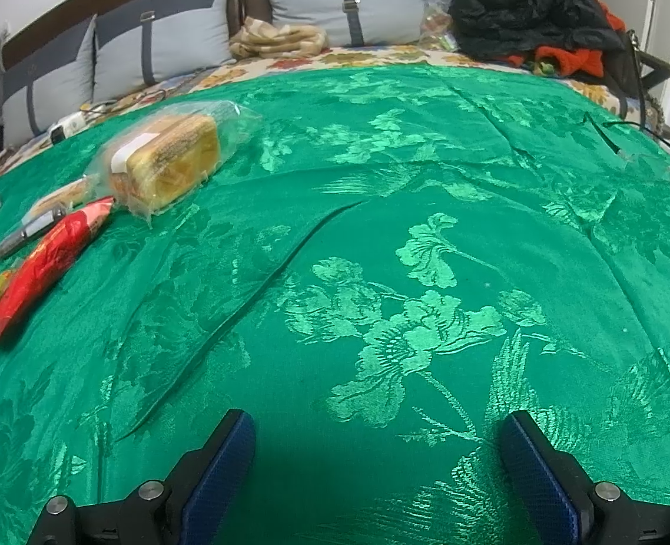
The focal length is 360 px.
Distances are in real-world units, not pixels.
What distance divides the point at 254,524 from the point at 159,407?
0.191ft

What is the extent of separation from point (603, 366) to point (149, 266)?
0.222m

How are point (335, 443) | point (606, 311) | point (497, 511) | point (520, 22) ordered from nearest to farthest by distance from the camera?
1. point (497, 511)
2. point (335, 443)
3. point (606, 311)
4. point (520, 22)

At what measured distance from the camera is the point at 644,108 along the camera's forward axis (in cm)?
70.9

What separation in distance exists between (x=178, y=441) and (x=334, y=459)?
57mm

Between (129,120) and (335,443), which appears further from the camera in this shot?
(129,120)

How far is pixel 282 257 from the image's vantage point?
17.1cm

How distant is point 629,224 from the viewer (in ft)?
0.568

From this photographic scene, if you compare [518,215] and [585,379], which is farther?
[518,215]

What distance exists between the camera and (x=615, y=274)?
0.145 m

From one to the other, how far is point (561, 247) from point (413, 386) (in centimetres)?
11.3

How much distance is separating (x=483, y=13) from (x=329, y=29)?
1.580ft

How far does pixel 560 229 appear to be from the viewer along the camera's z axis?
171 millimetres

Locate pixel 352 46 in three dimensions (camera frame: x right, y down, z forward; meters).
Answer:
(0.036, -0.754, 1.037)

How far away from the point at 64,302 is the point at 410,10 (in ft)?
4.159

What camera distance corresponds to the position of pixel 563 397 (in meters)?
0.106

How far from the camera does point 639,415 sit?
93mm

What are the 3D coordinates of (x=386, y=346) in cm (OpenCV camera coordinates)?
(1.9, 2.7, 13.1)

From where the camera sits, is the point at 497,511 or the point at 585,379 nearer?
the point at 497,511

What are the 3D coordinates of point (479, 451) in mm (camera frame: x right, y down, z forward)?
(45, 56, 98)

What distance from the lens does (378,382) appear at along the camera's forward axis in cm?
12.1

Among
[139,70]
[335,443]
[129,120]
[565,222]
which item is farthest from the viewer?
[139,70]

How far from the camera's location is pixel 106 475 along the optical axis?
100 millimetres
